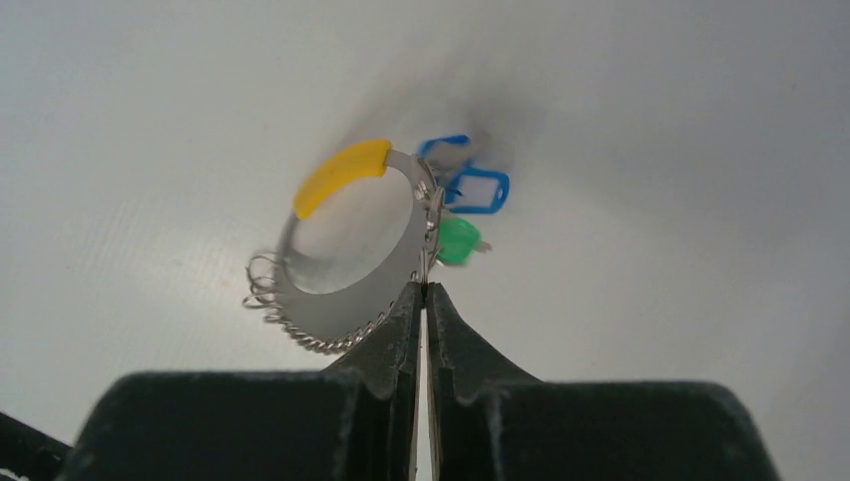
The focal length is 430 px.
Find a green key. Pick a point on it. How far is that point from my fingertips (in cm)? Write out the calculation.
Where the fingertips would meet: pixel (423, 290), depth ≈ 14.9 cm
Green key: pixel (461, 241), depth ≈ 23.6 cm
Forward = object depth − fingertip depth = 23.6 − 14.9 = 8.7 cm
Right of the fingertips ≈ 2.0 cm
Down from the fingertips ≈ -1.7 cm
Distance = √(forward² + right² + down²) = √(8.7² + 2.0² + (-1.7)²) = 9.1 cm
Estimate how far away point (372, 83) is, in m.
0.230
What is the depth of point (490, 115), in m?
0.230
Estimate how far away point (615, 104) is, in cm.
22.4
